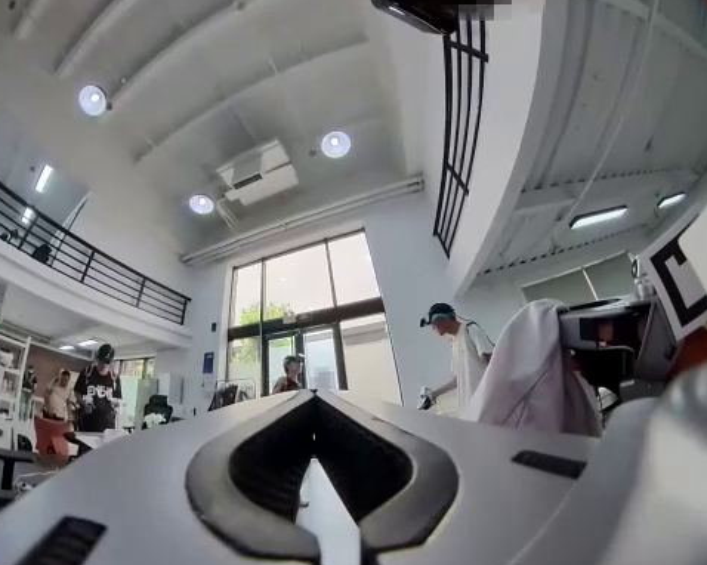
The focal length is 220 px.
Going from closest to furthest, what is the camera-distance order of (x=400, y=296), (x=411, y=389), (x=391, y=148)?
1. (x=411, y=389)
2. (x=400, y=296)
3. (x=391, y=148)

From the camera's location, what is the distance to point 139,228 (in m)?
3.571

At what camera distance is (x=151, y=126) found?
9.336 ft

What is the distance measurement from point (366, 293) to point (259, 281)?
2482mm

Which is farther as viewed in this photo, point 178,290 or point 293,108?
point 178,290

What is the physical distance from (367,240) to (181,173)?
15.076 ft

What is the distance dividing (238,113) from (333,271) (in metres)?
3.771

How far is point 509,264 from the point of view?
3623 millimetres

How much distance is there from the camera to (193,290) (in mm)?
4815

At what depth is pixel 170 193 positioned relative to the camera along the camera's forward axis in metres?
4.194

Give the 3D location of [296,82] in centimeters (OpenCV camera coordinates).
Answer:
(-86.8, -363.4, 311.6)

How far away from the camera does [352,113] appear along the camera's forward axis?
3853mm

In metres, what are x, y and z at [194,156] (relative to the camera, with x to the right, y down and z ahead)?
(-3.378, -2.835, 3.711)

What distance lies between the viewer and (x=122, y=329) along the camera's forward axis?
2866 millimetres

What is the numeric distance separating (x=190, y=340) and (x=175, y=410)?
162.6 centimetres

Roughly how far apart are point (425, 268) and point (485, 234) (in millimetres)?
1848

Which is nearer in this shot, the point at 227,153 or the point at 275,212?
the point at 227,153

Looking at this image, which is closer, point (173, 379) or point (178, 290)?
point (173, 379)

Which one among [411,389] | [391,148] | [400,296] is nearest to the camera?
[411,389]

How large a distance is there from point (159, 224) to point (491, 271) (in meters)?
7.284

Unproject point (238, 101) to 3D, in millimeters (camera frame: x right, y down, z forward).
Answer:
(-2001, -3449, 3120)

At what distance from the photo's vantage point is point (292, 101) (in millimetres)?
3407

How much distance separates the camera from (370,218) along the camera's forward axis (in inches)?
187.92
